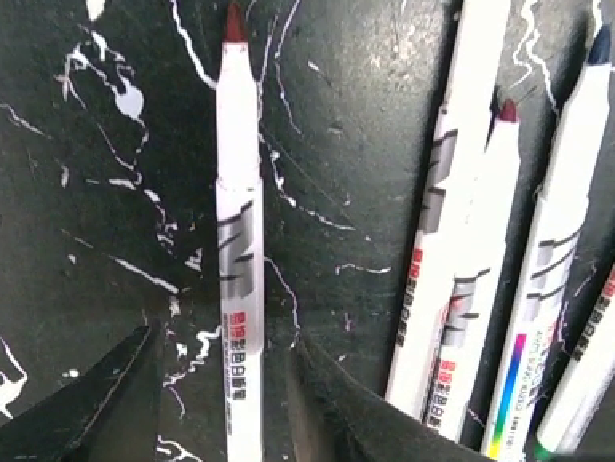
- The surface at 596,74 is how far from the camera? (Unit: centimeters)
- Approximately 12.6 centimeters.
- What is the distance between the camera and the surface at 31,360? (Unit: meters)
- Approximately 0.161 meters.
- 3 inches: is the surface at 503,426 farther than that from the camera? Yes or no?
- Yes.
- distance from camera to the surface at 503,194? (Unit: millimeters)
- It's about 138 millimeters away.
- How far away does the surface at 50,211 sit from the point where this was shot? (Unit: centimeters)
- About 13.8 centimeters.
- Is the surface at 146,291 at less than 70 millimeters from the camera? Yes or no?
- No.
